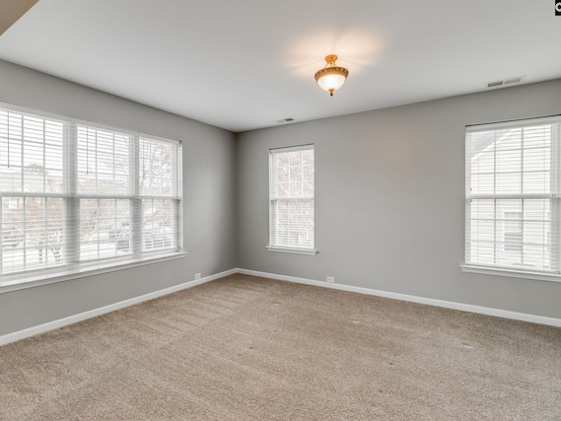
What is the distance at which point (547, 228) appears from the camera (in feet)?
11.6

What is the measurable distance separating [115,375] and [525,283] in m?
4.39

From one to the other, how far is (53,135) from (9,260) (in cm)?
137

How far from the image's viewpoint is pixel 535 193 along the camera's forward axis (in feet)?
11.7

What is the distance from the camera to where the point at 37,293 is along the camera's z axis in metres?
2.99

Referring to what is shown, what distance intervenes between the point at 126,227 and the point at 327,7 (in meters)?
3.44

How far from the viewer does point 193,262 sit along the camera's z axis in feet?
16.0

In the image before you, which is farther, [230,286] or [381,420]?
[230,286]

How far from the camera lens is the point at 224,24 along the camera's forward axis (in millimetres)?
2275

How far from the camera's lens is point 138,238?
4050 mm

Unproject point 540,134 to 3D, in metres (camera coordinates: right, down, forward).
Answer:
(3.00, -0.88, 3.57)

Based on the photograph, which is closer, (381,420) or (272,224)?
(381,420)

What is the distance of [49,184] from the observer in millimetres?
3124

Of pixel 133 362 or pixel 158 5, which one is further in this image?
pixel 133 362

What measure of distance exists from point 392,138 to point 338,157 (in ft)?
2.74

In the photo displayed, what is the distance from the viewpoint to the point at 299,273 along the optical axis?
17.0ft

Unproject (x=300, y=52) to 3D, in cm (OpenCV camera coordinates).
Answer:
(18, -144, 273)

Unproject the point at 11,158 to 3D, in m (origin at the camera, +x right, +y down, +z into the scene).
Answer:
(-2.67, -0.52, 2.85)

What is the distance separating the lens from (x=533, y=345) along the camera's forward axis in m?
2.98

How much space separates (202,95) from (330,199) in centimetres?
247

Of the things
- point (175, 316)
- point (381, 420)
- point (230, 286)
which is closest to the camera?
point (381, 420)

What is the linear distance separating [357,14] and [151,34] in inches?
63.8

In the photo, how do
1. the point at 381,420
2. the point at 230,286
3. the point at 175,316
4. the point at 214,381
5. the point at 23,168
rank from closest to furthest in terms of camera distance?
the point at 381,420 → the point at 214,381 → the point at 23,168 → the point at 175,316 → the point at 230,286
